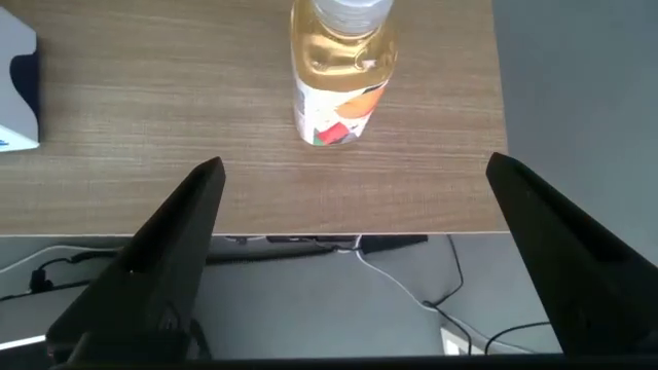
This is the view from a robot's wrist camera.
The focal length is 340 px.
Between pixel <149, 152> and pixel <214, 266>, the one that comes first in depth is pixel <149, 152>.
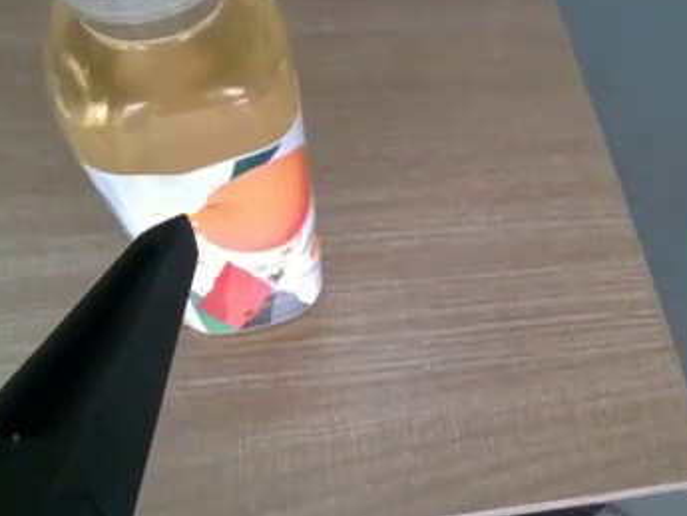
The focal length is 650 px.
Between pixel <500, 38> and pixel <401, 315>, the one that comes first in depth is pixel <401, 315>.
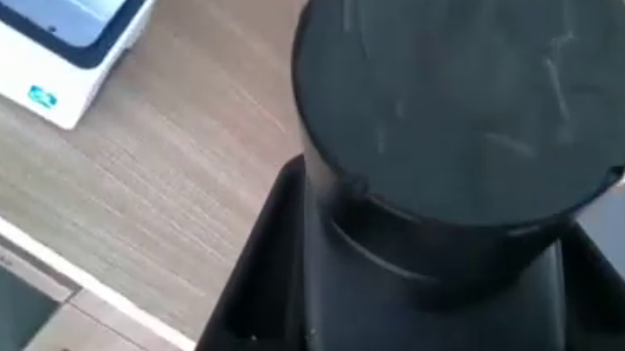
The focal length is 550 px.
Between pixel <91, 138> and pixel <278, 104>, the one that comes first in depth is pixel <91, 138>.
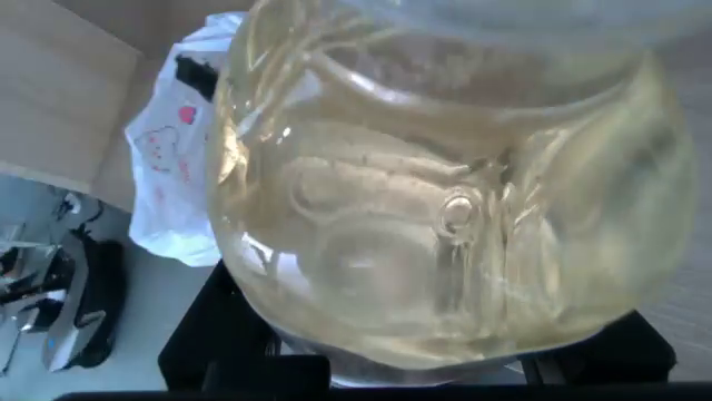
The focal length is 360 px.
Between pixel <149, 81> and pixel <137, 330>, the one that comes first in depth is pixel <149, 81>.
